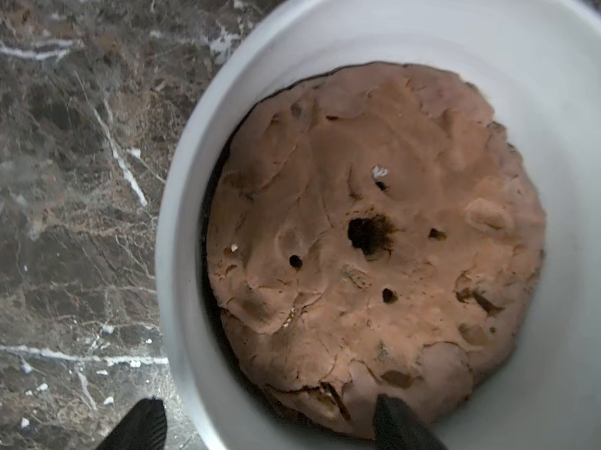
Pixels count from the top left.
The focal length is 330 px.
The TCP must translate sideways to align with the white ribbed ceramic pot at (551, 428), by 12.7 cm to the right.
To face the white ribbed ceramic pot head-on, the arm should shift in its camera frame down.
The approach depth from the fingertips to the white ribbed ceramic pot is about 3.1 cm.
